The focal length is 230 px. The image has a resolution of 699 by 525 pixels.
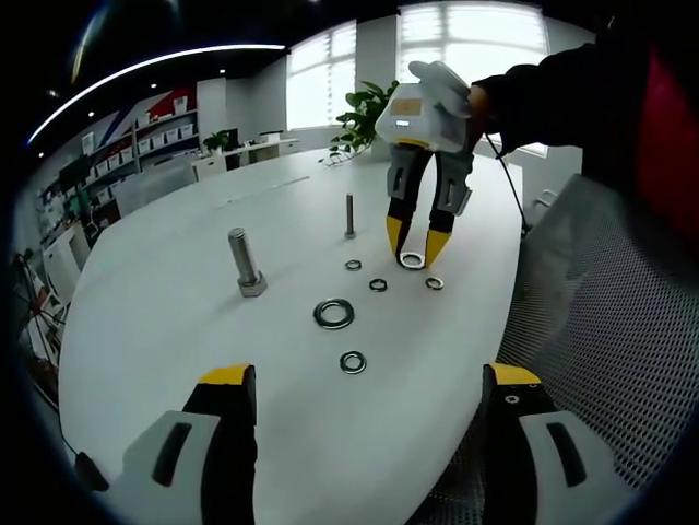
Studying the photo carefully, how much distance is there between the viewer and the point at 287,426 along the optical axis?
0.117m

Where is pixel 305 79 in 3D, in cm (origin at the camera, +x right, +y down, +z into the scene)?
(-101.1, -327.7, 295.3)

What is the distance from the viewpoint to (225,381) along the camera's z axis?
0.079m

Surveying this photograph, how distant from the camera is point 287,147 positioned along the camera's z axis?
3069 mm

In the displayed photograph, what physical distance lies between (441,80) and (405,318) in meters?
0.194

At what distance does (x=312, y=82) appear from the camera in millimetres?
2910

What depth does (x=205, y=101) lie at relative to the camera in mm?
3159

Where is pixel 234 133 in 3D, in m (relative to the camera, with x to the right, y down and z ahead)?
(-1.950, -2.012, 2.669)

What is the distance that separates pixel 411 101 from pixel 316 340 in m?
0.201

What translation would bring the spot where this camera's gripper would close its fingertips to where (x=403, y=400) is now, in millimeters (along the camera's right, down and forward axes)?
(24, 31, 19)

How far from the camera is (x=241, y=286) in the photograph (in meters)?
0.210

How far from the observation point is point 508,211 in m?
0.449

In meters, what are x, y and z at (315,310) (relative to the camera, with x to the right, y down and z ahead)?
(-0.044, 0.039, 0.204)

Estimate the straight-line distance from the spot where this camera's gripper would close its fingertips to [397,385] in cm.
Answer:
4.3

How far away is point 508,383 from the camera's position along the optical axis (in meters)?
0.077

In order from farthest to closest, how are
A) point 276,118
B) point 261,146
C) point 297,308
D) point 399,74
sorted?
1. point 276,118
2. point 261,146
3. point 399,74
4. point 297,308

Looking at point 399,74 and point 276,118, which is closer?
point 399,74

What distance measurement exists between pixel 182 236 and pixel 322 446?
432 mm

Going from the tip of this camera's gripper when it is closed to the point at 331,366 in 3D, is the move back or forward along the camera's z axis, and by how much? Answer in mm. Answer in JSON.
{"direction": "forward", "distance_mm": 42}

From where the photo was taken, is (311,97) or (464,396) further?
(311,97)

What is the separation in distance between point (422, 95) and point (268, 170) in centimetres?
85.0

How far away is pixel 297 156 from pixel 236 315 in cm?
110.2

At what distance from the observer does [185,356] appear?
0.149 m

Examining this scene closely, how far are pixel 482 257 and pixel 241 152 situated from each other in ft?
10.773

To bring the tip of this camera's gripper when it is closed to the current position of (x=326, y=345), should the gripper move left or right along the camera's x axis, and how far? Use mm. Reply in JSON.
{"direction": "left", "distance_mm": 33}

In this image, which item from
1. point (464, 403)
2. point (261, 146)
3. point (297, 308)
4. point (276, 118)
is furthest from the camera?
point (276, 118)

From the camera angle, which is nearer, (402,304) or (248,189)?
(402,304)
